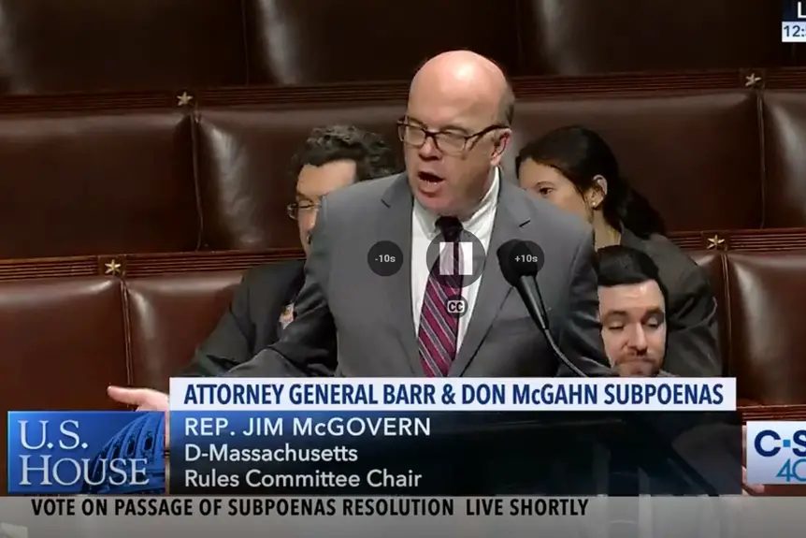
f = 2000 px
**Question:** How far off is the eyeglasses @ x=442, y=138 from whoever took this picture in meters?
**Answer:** 2.89

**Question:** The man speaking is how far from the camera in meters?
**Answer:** 2.91

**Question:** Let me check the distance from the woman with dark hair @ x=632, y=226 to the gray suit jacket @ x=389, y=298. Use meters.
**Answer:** 0.39

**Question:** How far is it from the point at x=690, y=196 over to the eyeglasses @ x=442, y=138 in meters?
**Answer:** 0.42

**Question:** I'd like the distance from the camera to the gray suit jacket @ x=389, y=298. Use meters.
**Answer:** 2.90

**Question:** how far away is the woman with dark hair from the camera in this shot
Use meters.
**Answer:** 3.01

